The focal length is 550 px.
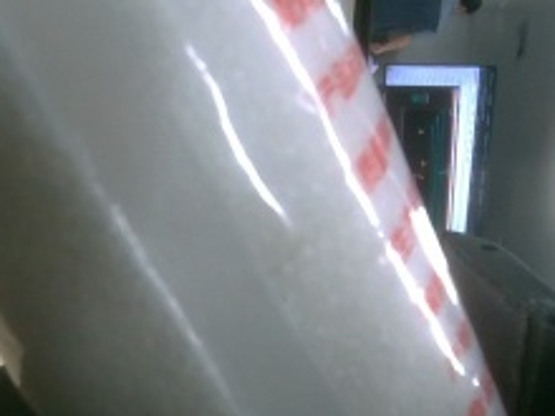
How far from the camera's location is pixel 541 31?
240.8cm

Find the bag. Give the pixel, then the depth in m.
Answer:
[205,225], 0.052 m

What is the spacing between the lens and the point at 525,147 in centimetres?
250.0

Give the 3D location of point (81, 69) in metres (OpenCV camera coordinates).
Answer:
(-0.016, -0.012, 0.046)

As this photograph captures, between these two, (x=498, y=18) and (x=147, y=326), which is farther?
(x=498, y=18)

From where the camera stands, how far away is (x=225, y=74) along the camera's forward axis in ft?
0.162

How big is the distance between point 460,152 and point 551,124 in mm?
408

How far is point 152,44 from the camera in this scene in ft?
0.154

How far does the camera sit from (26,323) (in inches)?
2.13

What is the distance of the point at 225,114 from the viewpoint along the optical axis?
5.0cm

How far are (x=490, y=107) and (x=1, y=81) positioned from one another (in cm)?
278.5

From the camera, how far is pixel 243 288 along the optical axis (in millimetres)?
53

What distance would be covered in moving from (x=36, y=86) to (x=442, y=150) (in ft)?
8.007

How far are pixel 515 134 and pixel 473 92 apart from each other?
290 mm

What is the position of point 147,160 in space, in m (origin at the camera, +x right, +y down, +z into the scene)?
(-0.012, -0.004, 0.049)

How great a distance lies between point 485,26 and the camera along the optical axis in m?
2.580

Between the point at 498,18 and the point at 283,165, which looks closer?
the point at 283,165
